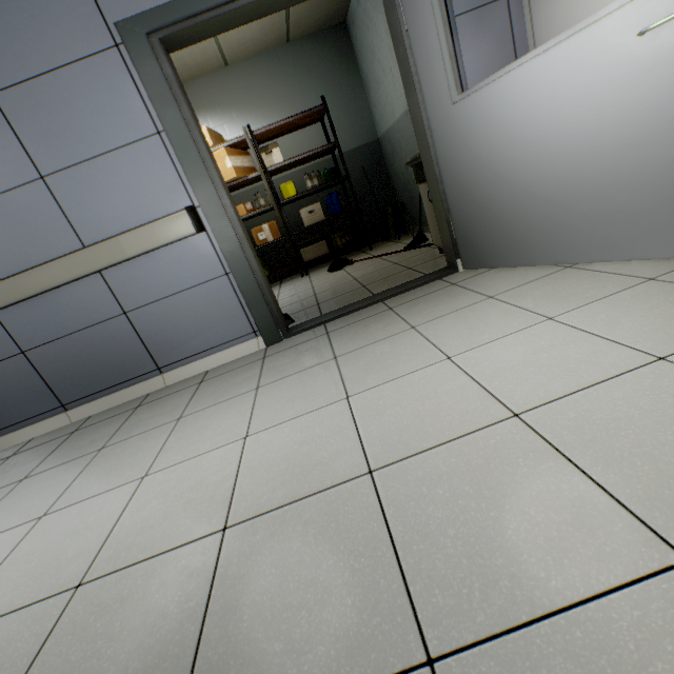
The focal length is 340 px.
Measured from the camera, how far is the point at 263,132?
5.05 metres

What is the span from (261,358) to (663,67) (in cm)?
252

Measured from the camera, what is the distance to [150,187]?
2.29 metres

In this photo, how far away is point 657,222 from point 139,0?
3.06 meters

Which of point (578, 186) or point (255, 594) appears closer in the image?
point (255, 594)

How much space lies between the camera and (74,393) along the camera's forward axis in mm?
2660

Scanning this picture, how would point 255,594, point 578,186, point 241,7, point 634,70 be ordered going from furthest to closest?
point 241,7 > point 578,186 > point 634,70 > point 255,594

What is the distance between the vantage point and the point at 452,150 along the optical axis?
2.23m

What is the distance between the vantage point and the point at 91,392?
2674 mm

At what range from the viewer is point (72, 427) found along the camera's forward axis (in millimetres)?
2611

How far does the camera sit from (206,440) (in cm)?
165

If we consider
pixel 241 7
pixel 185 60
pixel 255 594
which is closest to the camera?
pixel 255 594

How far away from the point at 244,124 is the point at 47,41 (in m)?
3.85

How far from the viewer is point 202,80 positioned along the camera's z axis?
520 centimetres

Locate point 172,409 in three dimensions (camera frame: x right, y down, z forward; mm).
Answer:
(-1077, 472, 2203)

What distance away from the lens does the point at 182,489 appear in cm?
136

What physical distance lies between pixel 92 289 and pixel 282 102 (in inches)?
182

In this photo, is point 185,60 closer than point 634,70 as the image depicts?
No

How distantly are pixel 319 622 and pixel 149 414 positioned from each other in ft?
6.45

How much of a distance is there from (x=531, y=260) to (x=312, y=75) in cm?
513

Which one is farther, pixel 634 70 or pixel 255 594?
pixel 634 70

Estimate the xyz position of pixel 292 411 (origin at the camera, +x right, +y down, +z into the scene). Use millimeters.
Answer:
(-215, 357, 1618)

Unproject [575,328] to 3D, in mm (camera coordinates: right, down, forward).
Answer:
(999, -37, 1411)
